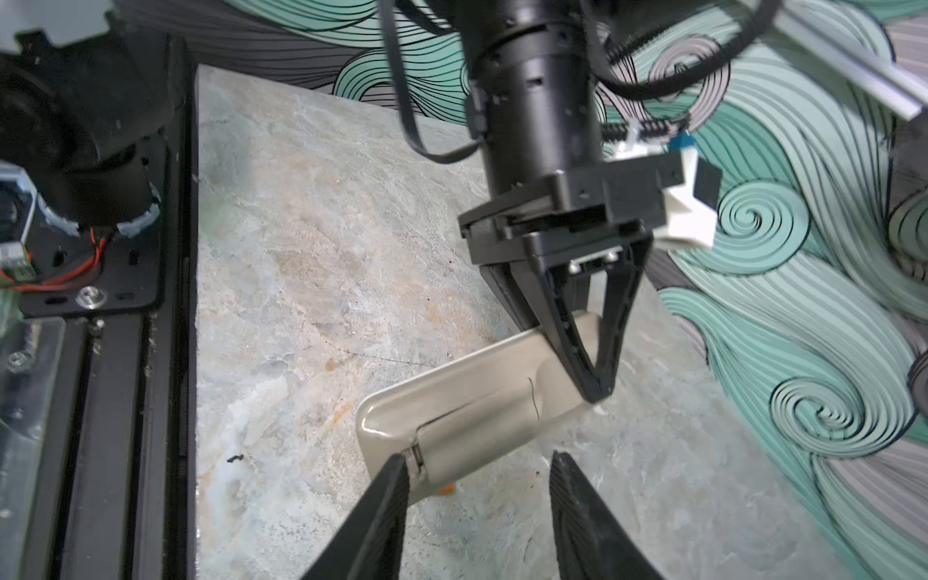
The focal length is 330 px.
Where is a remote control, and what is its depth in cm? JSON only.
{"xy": [503, 369], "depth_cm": 14.9}
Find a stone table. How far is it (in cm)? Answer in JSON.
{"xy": [301, 225], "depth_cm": 37.4}
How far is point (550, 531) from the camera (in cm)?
6.6
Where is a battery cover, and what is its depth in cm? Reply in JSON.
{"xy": [477, 422], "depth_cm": 14.1}
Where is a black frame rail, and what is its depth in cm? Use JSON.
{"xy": [170, 351], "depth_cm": 25.6}
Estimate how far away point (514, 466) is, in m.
0.327
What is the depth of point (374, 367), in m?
0.321
